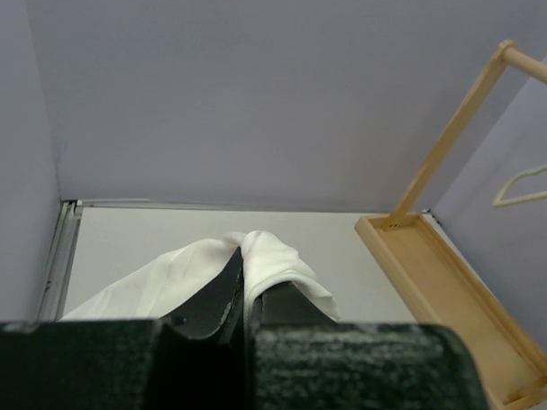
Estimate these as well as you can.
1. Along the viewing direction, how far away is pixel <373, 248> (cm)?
about 100.5 centimetres
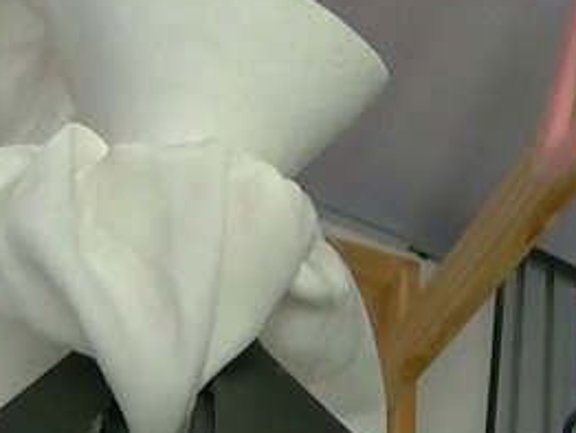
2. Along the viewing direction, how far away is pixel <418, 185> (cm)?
about 82.0 centimetres
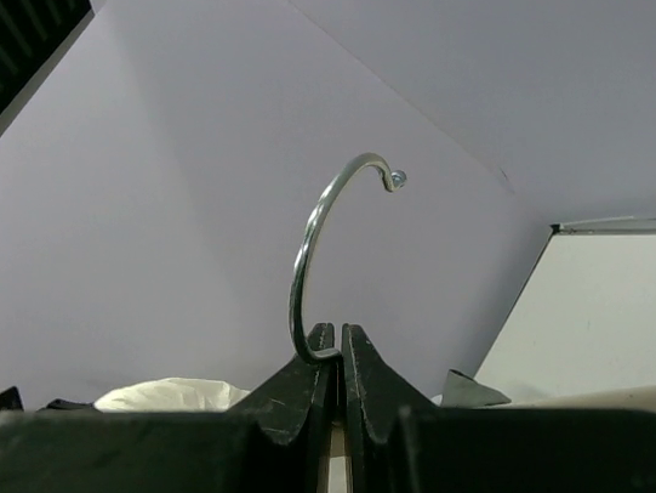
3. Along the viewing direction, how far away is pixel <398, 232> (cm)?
about 94.2 centimetres
